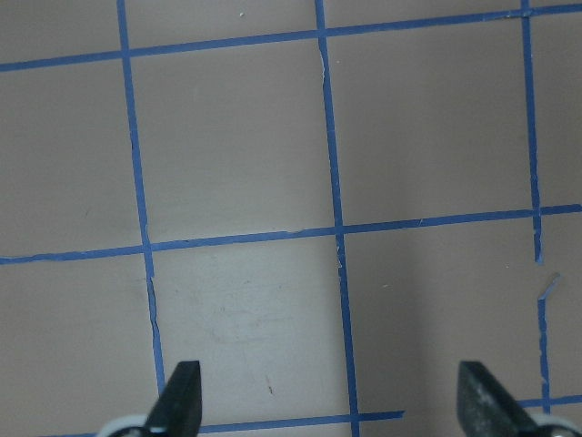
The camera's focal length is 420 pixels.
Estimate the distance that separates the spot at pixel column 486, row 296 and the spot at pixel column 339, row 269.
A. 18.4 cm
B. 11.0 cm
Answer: A
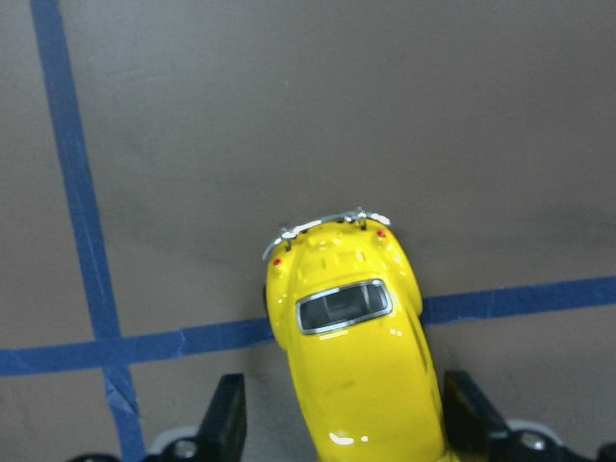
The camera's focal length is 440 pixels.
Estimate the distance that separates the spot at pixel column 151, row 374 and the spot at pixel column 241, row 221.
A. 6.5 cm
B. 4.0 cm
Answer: A
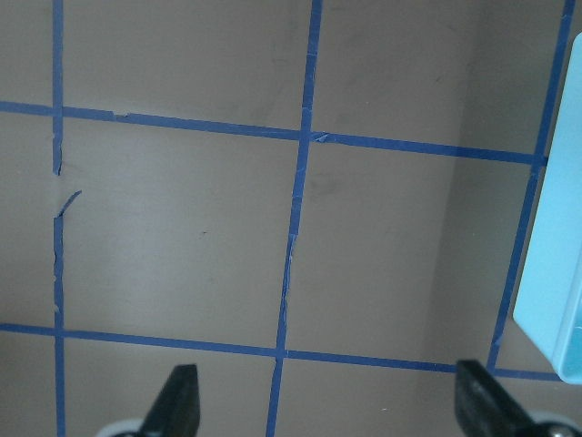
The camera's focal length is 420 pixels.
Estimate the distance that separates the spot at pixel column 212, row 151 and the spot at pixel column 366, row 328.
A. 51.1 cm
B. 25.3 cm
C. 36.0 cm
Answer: B
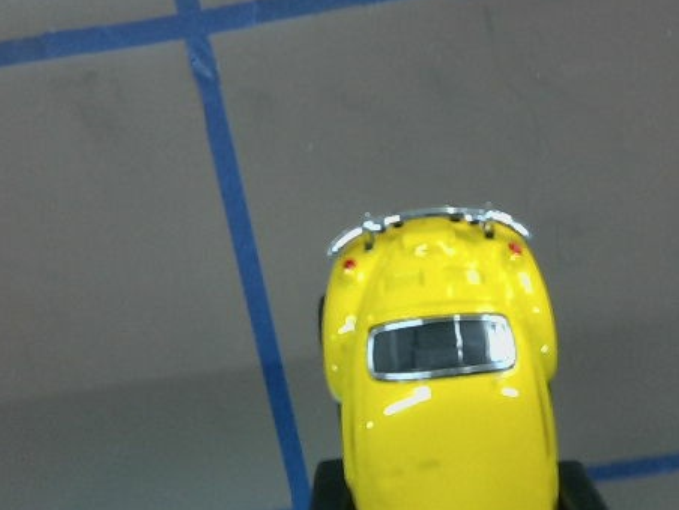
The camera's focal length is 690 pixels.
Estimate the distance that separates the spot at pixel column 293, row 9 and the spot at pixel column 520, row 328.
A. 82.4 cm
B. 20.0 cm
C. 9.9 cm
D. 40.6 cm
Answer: B
